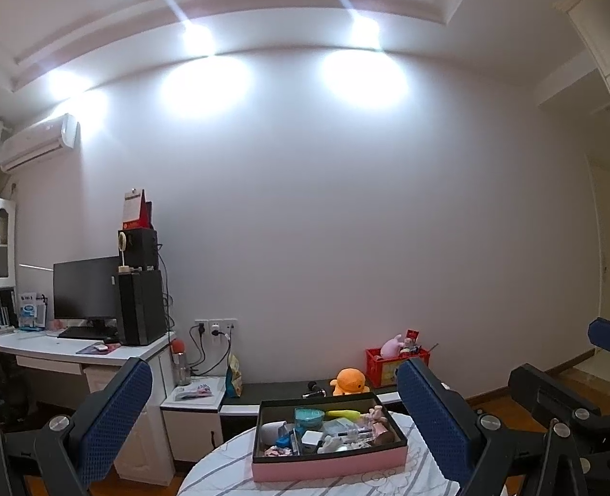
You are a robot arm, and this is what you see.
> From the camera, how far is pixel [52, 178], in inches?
The range from the camera to pixel [52, 178] is 60.5 in.
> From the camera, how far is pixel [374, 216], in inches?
The range from the camera to pixel [374, 216] is 66.6 in.
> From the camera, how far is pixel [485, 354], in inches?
The range from the camera to pixel [485, 354] is 67.1 in.
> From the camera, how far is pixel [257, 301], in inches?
The range from the camera to pixel [257, 301] is 62.8 in.
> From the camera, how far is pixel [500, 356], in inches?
The range from the camera to pixel [500, 356] is 67.6 in.
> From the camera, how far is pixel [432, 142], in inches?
The range from the camera to pixel [432, 142] is 69.7 in.
